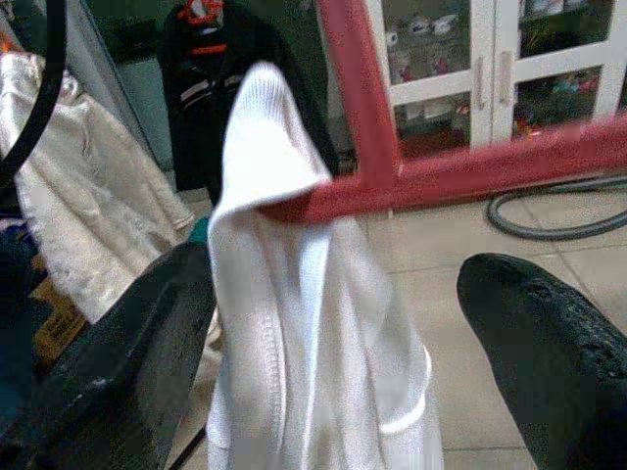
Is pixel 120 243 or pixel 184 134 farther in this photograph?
pixel 184 134

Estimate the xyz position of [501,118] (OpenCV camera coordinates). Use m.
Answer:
(0.593, -0.355, 1.262)

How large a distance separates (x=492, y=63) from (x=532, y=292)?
132.3cm

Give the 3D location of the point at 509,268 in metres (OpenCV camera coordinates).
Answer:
(0.042, 0.008, 0.085)

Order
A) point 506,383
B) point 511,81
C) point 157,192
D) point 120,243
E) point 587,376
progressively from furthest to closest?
point 511,81
point 157,192
point 120,243
point 506,383
point 587,376

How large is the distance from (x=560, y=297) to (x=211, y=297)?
0.07 m

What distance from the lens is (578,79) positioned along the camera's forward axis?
1192 mm

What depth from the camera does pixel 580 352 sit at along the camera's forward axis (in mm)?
63

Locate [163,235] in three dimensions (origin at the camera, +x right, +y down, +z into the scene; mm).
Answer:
(-269, 9, 702)

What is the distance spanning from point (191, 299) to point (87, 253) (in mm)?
478

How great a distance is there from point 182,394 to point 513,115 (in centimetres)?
145.9

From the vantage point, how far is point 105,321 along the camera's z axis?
0.07m

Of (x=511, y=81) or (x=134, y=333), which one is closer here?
(x=134, y=333)

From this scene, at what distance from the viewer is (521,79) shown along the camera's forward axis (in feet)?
3.92

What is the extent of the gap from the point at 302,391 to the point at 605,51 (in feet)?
4.63

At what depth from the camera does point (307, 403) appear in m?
0.10

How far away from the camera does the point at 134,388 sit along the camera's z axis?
0.194ft

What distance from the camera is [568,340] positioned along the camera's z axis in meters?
0.07

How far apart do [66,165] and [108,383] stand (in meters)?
0.56

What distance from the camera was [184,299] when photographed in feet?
0.25

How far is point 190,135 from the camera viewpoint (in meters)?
0.82

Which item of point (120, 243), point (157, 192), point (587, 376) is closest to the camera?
point (587, 376)
